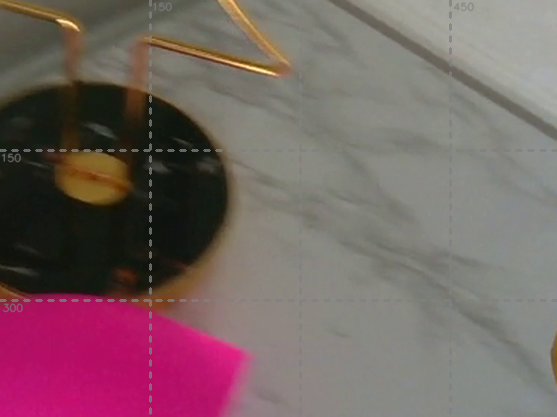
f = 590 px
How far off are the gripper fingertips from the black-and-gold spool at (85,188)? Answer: about 225 millimeters
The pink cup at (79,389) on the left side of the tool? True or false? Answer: true
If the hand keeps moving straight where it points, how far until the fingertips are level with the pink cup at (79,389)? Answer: about 61 millimeters
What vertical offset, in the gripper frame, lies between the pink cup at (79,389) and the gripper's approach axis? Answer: 95 millimeters down
